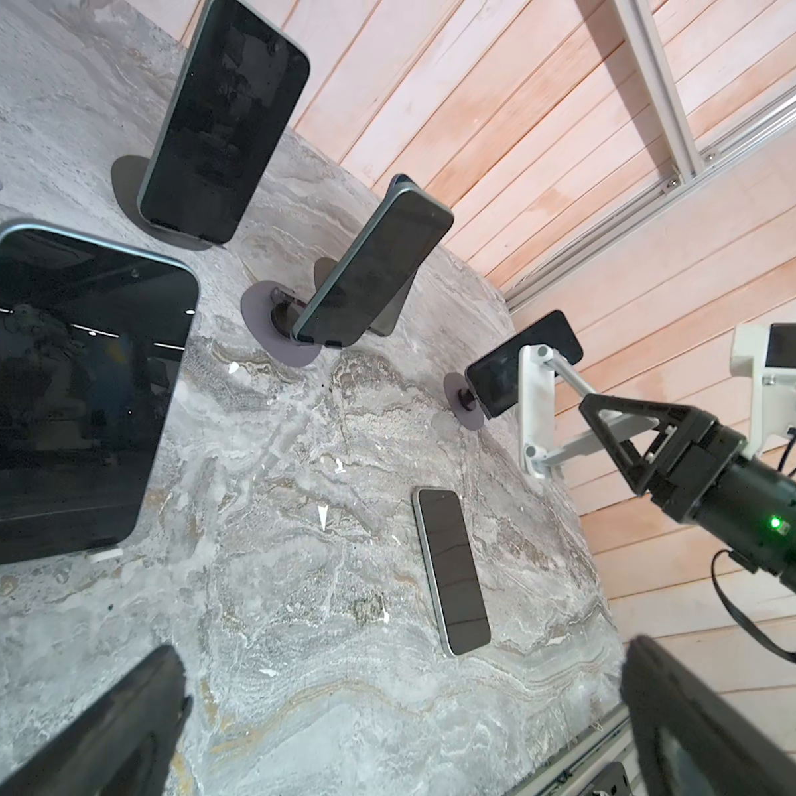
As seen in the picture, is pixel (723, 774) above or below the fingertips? In the picture, pixel (723, 774) is below the fingertips.
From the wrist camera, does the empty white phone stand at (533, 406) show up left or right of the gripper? For the empty white phone stand at (533, 406), it's right.
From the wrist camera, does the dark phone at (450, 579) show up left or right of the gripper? For the dark phone at (450, 579), it's right.
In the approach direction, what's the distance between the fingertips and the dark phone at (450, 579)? Close to 10.1 inches.
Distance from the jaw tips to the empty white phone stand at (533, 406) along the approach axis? Around 11.7 inches forward.
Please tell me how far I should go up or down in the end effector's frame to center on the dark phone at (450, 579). The up/down offset of the dark phone at (450, 579) from the tool axis, in gripper coordinates, is 9.6 inches down.
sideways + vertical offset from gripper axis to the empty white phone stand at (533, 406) The sideways and vertical offset from the gripper's axis to the empty white phone stand at (533, 406) is 4.8 inches right and 3.5 inches down.
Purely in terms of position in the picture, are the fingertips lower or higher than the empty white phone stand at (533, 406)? In the picture, the fingertips appear lower than the empty white phone stand at (533, 406).
